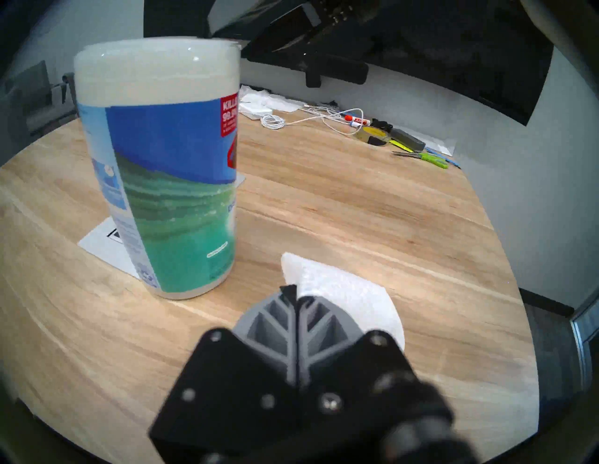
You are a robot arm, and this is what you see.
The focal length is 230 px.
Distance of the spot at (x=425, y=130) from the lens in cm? 91.0 cm
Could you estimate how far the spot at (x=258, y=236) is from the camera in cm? 30.6 cm
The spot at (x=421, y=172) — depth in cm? 58.6 cm
